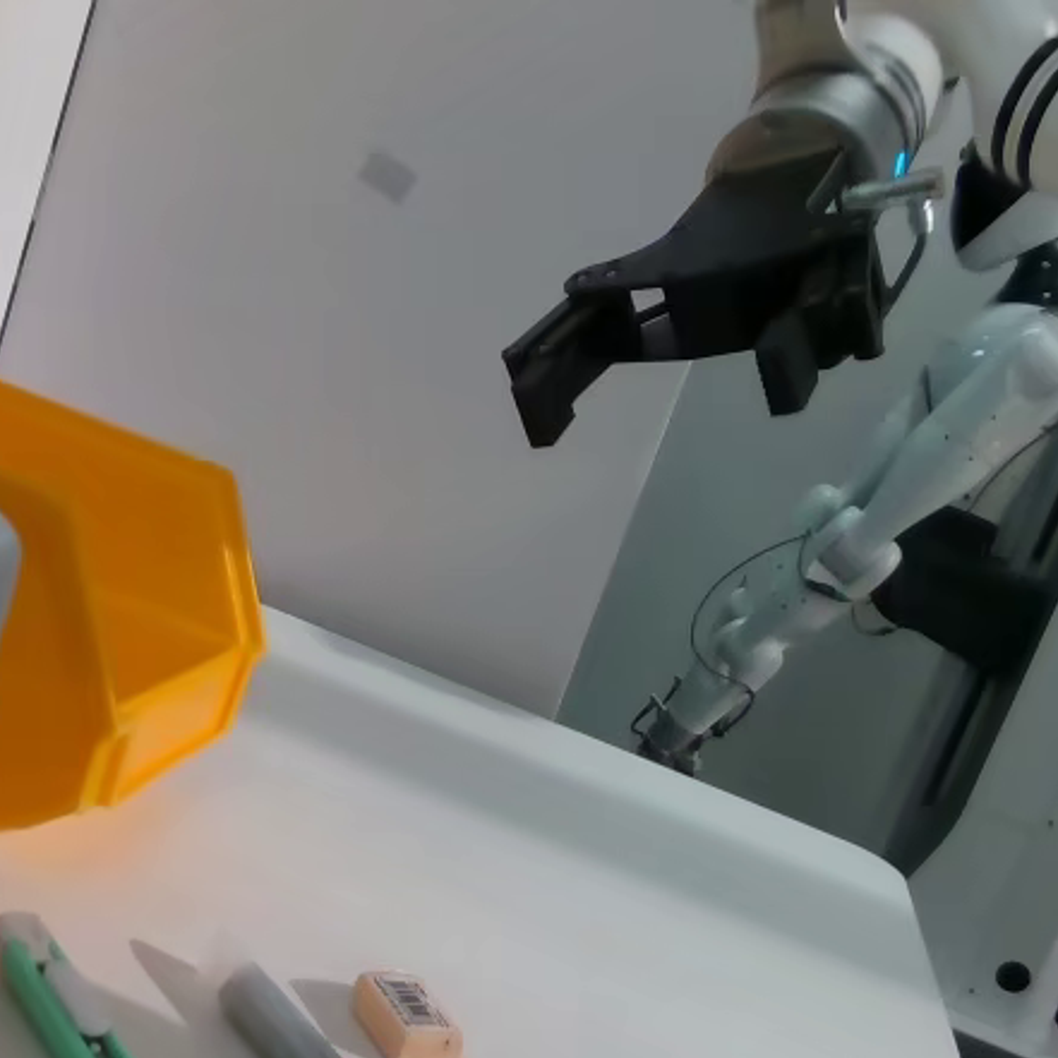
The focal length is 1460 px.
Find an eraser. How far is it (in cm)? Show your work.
Location: (416, 1037)
Edges: (377, 1045), (433, 1000)
Apparent span = sqrt((433 - 377)^2 + (1045 - 1000)^2) = 72 px
Actual span: about 2.1 cm
Depth = focal length * actual span / apparent span = 1460 * 2.1 / 72 = 42.6 cm
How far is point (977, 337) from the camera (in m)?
1.96
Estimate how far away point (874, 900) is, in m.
0.72
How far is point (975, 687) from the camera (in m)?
2.03
